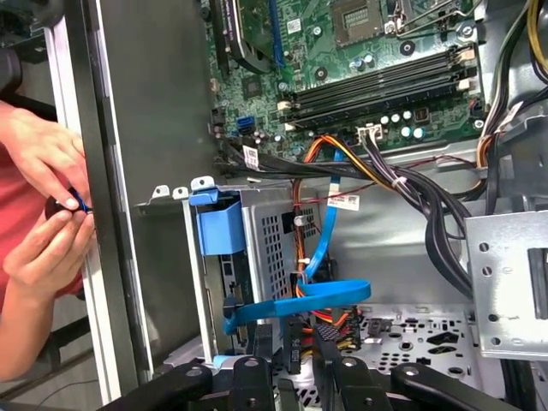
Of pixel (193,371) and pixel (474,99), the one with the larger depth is pixel (474,99).
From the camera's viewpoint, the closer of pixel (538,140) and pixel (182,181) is pixel (538,140).
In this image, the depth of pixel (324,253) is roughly 27 cm.
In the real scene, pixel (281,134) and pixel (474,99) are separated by 16 cm, point to point.
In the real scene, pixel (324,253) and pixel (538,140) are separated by 16 cm, point to point.
